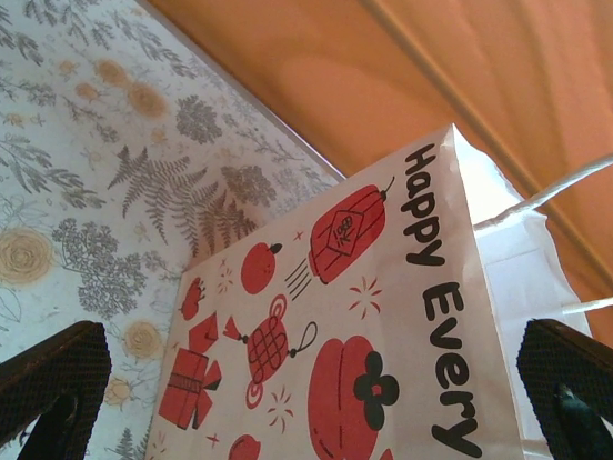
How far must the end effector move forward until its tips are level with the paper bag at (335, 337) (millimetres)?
90 mm more.

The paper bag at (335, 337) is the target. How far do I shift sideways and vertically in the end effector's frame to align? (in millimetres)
Go 12 mm right and 88 mm down.

